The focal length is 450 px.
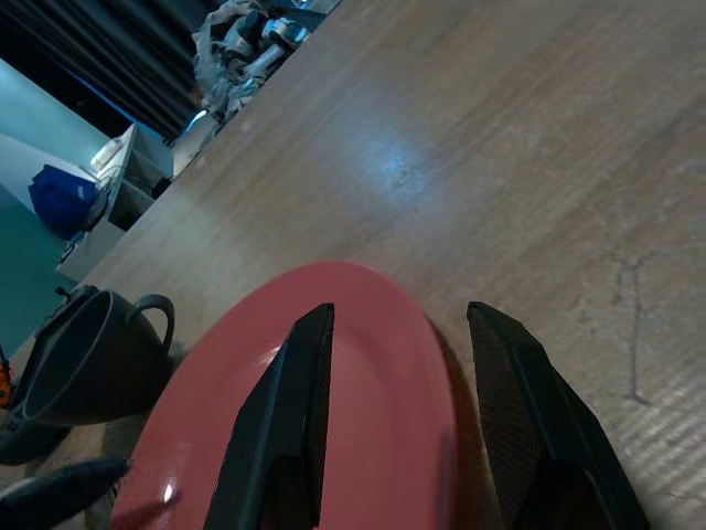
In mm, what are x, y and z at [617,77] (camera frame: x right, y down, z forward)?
(117, -83, 200)

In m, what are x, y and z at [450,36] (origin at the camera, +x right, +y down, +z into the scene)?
(0.071, -0.167, 0.330)

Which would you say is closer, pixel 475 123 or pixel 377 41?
pixel 475 123

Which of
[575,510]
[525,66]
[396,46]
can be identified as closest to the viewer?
[575,510]

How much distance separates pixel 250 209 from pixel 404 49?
0.188 meters

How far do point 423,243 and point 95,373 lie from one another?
206mm

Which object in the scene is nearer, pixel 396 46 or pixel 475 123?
pixel 475 123

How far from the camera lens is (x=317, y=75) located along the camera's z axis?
48.5cm

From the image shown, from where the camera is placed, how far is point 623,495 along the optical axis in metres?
0.061

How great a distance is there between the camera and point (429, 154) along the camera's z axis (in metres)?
0.262

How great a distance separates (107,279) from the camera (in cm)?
58.0

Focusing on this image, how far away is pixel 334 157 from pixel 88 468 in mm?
248

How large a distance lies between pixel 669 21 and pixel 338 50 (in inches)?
13.83

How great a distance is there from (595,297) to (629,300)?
10 millimetres

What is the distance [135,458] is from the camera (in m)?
0.251

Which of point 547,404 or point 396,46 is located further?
point 396,46

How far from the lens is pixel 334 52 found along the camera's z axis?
49.2cm

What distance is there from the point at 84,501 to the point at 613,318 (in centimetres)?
24.0

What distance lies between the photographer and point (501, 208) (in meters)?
0.200

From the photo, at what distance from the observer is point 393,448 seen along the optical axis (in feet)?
0.535

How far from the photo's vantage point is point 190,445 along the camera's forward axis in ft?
0.783

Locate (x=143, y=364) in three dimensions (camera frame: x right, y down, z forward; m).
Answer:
(-0.138, 0.066, 0.296)

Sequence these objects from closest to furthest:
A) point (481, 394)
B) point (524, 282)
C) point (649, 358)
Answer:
point (481, 394) → point (649, 358) → point (524, 282)
